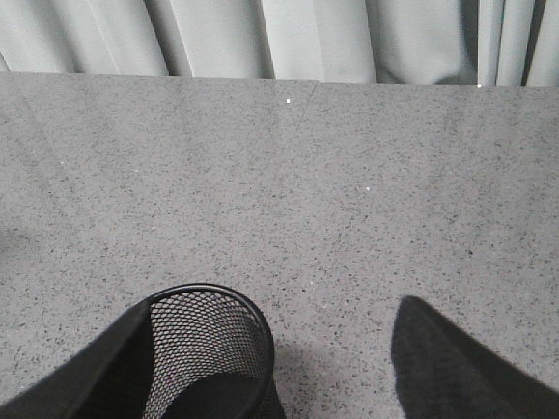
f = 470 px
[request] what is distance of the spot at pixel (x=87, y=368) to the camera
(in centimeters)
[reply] 8.3 cm
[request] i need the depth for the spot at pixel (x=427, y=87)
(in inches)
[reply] 21.8 in
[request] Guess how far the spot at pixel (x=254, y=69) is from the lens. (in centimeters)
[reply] 63.1 cm
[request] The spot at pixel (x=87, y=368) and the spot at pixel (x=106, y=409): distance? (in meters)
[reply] 0.008 m
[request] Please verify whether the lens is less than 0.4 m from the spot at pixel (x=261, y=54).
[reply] no
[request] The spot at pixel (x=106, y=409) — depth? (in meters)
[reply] 0.082 m
